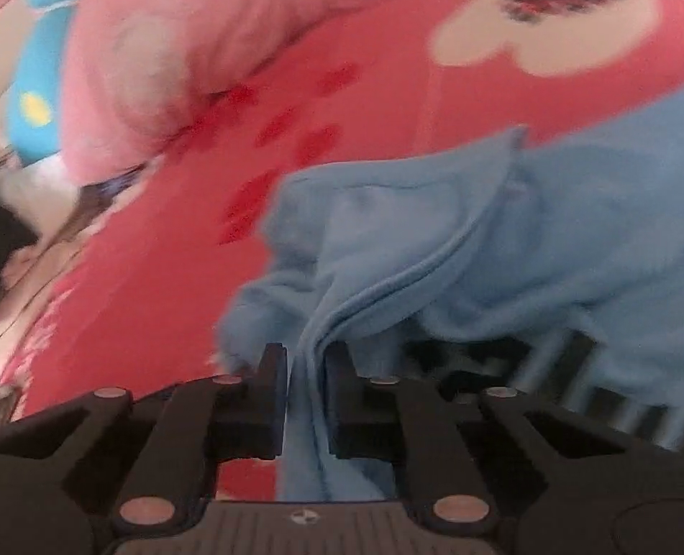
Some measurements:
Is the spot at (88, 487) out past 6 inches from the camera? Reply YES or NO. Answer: NO
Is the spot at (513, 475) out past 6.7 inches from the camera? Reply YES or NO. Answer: NO
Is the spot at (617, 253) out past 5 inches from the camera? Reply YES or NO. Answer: YES
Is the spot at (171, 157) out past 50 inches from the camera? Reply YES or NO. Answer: NO
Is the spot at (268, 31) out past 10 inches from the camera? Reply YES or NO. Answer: YES
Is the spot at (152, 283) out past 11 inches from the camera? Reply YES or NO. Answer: YES
